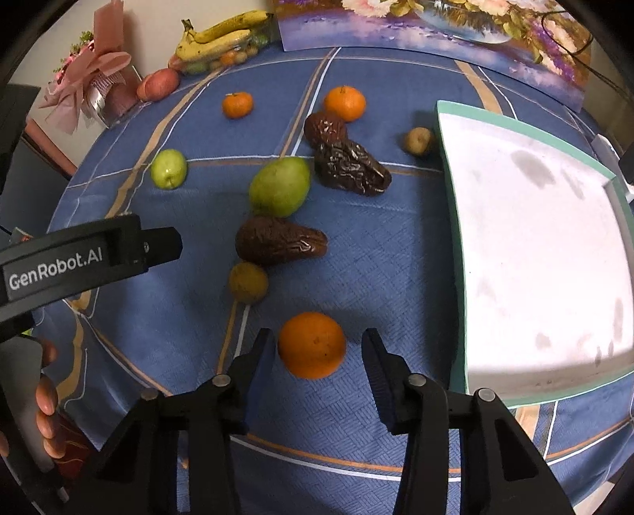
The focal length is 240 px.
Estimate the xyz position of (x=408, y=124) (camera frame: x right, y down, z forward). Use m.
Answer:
(0.085, -0.137, 0.184)

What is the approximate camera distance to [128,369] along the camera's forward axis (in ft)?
0.491

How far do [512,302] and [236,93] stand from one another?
0.327 metres

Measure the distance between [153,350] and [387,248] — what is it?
189mm

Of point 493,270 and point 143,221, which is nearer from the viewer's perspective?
point 493,270

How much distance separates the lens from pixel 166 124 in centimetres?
26.4

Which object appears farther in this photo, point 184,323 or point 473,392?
point 184,323

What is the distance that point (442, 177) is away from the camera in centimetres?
16.2

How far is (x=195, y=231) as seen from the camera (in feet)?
0.599

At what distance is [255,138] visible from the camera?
0.208 metres

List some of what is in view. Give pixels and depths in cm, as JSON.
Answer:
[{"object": "white tray", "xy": [452, 189], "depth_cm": 12.7}, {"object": "blue checked worktop", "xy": [357, 277], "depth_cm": 14.9}, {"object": "orange", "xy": [312, 344], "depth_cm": 11.4}]

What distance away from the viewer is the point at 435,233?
5.86 inches

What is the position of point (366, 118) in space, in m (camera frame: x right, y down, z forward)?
(0.048, -0.145, 0.193)

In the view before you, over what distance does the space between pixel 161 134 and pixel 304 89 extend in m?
0.213

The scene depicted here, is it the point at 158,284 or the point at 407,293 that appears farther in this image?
the point at 158,284

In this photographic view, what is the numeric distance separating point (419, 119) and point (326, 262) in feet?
0.556

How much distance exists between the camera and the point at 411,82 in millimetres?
204

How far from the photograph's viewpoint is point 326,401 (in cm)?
12.7
